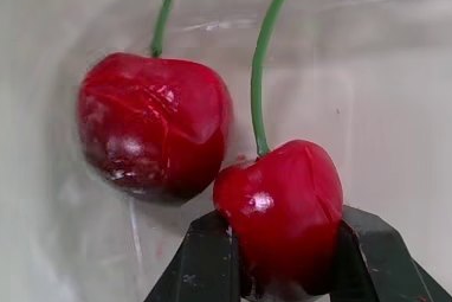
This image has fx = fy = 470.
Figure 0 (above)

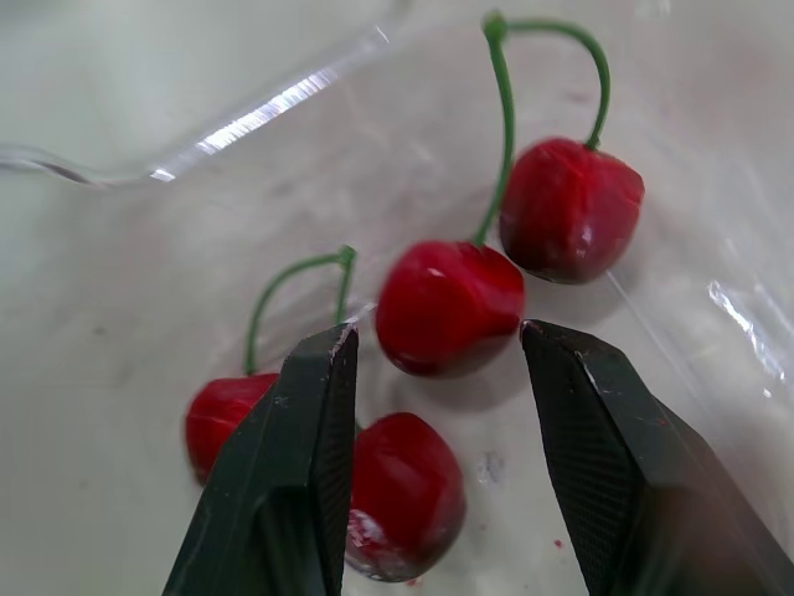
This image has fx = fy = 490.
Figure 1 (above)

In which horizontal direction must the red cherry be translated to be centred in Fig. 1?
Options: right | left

left

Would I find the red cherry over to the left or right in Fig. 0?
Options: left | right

left

